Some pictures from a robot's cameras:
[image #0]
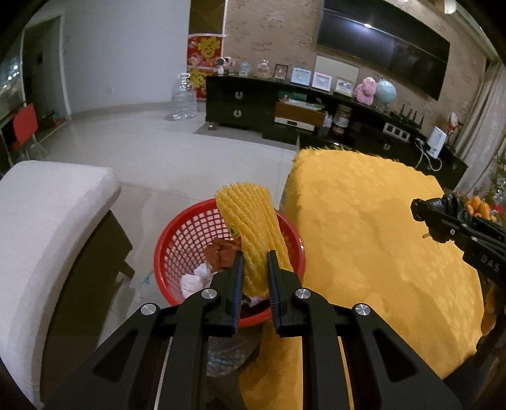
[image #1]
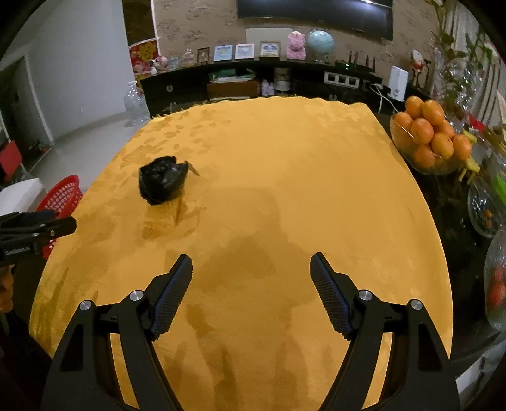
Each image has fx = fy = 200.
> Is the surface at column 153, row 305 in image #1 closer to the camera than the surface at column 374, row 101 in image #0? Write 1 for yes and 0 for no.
1
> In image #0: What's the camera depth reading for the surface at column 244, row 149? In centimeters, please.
123.4 centimetres
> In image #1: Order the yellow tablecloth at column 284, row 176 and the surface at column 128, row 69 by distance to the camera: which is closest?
the yellow tablecloth at column 284, row 176
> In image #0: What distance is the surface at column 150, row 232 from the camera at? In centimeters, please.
73.3 centimetres
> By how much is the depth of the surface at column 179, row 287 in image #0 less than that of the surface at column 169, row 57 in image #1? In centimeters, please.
77.8 centimetres
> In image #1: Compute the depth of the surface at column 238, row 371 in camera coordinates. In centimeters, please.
11.6 centimetres
